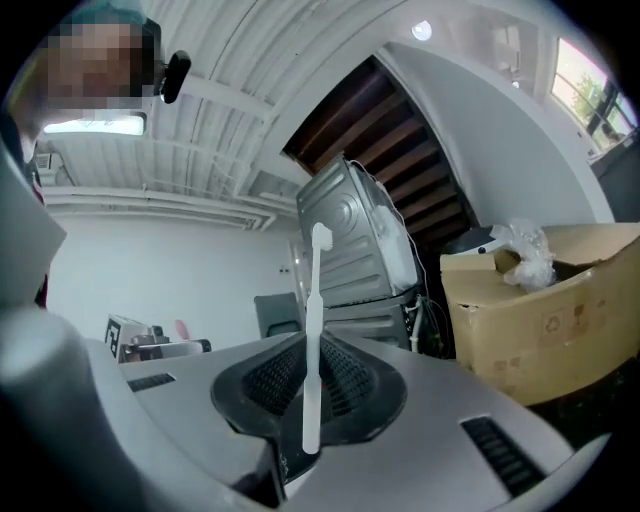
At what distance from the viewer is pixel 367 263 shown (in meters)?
0.67

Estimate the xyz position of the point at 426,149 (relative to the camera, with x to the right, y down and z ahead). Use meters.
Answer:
(1.040, -1.029, 1.106)

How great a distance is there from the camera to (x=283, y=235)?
273.4 cm

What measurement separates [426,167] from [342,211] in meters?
1.34

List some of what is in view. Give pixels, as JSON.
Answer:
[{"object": "white toothbrush", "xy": [317, 301]}]

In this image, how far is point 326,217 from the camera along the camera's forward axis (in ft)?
2.82

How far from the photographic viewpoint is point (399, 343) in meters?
0.53

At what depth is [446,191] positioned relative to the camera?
1.33m

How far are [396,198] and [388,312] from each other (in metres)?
1.48

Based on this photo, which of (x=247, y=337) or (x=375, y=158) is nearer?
(x=375, y=158)

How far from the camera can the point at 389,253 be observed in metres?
0.64

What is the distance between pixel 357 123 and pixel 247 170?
1.20m

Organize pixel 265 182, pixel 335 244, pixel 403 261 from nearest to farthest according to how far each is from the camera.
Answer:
pixel 403 261 < pixel 335 244 < pixel 265 182

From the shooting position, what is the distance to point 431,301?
0.85m

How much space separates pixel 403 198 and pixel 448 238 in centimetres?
90.0

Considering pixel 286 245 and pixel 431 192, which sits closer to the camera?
pixel 431 192

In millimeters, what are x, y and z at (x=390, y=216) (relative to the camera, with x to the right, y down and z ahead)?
(383, -210, 757)

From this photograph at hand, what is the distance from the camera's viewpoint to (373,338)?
2.015 ft
